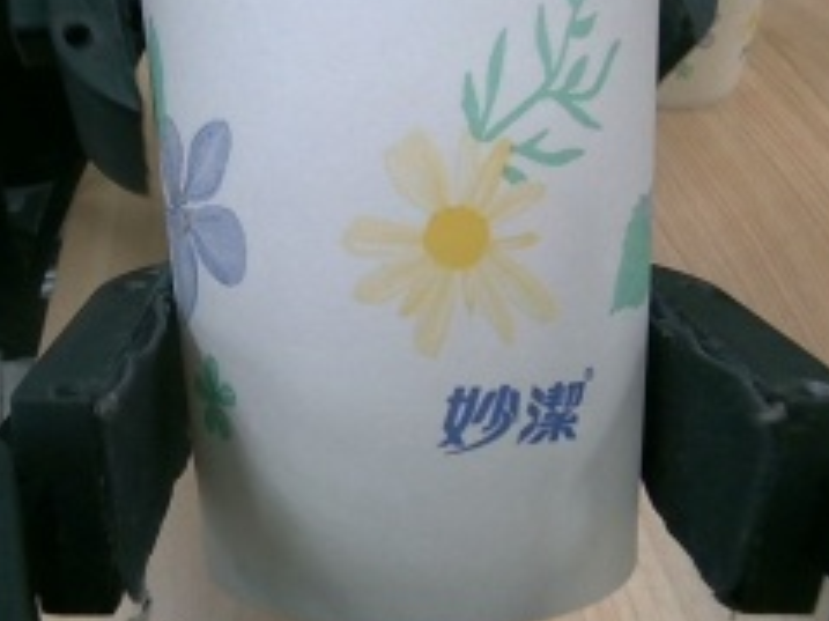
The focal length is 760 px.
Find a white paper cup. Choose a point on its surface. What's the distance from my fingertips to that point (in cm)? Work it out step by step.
Where the fingertips would meet: at (398, 320), depth ≈ 11.2 cm
White paper cup: at (404, 8), depth ≈ 6.5 cm
Ahead = object depth − fingertip depth = 6.5 − 11.2 = -4.7 cm
Right of the fingertips ≈ -0.3 cm
Down from the fingertips ≈ -3.0 cm
Straight-line distance = √(ahead² + right² + down²) = √((-4.7)² + (-0.3)² + (-3.0)²) = 5.6 cm
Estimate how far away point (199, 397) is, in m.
0.083
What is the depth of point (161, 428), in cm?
7.9
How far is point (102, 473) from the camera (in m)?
0.066
